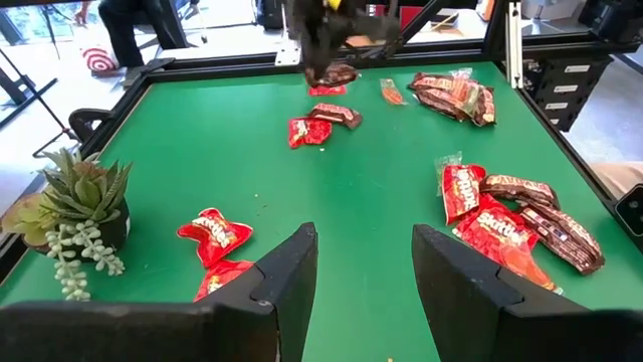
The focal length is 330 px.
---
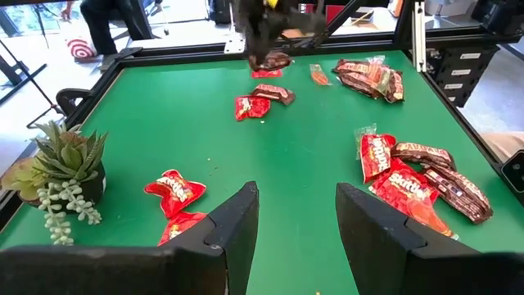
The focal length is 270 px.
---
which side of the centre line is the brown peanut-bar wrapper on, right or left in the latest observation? right
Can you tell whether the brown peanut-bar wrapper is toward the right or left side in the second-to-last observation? right
